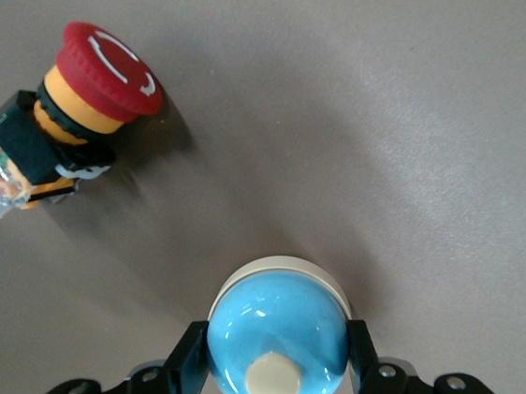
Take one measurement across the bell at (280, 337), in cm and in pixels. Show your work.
True span ≈ 5.3 cm
Edges: (207, 337), (347, 337)
Span in pixels = 347 - 207 = 140 px
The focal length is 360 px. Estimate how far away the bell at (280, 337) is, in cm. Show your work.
Depth = focal length · true span / span in pixels = 360 · 5.3 / 140 = 13.6 cm
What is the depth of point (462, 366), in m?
0.162
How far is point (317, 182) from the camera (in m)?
0.152
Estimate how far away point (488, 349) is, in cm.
16.0
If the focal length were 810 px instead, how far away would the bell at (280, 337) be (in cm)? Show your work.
Depth = focal length · true span / span in pixels = 810 · 5.3 / 140 = 30.7 cm
